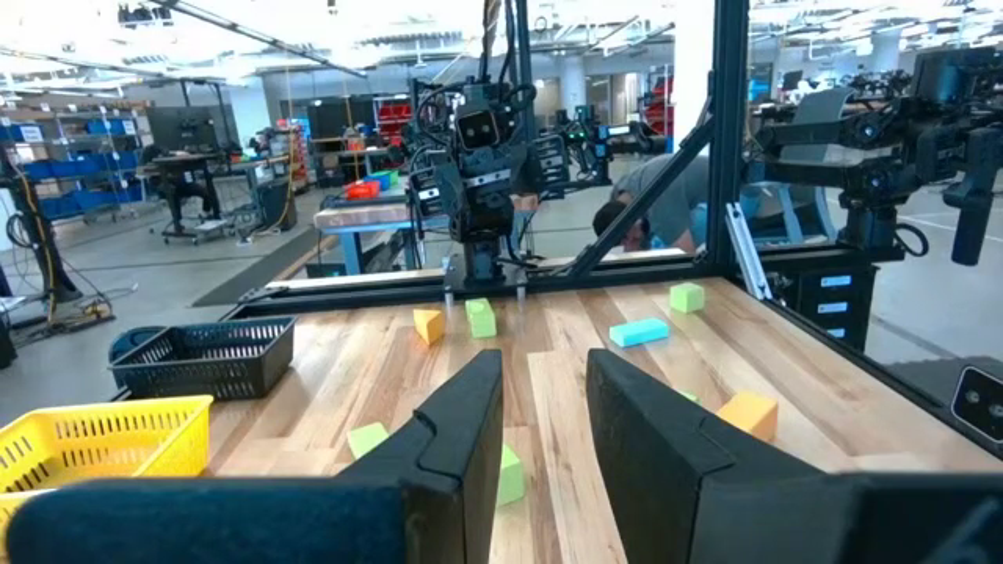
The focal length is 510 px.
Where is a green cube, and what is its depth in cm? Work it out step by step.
Position in the image: (510, 492)
Endpoints: (510, 450), (510, 502)
Span in pixels = 502 - 450 = 52 px
Actual span ~ 3.6 cm
Distance from the camera = focal length * actual span / span in pixels = 510 * 3.6 / 52 = 35.3 cm
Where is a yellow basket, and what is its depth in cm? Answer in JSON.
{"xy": [68, 445], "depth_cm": 41.8}
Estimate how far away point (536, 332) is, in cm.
63.4
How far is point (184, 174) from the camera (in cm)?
482.4
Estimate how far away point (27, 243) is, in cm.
372.2
